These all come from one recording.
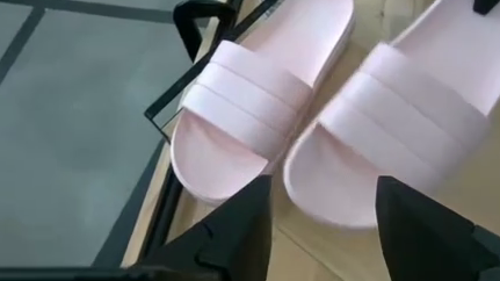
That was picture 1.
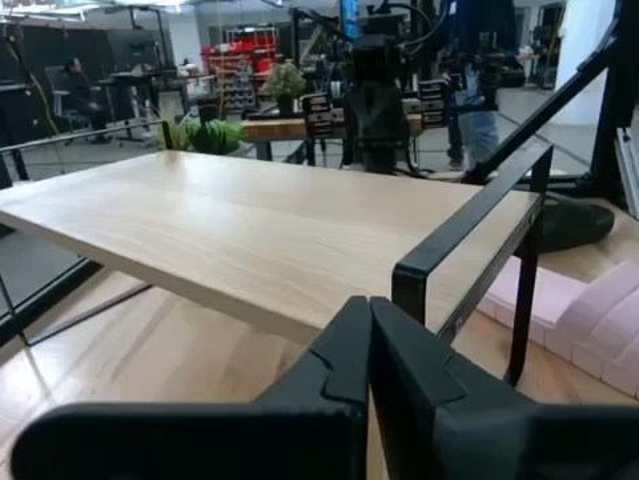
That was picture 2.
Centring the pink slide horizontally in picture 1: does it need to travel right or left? left
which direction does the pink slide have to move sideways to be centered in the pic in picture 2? left
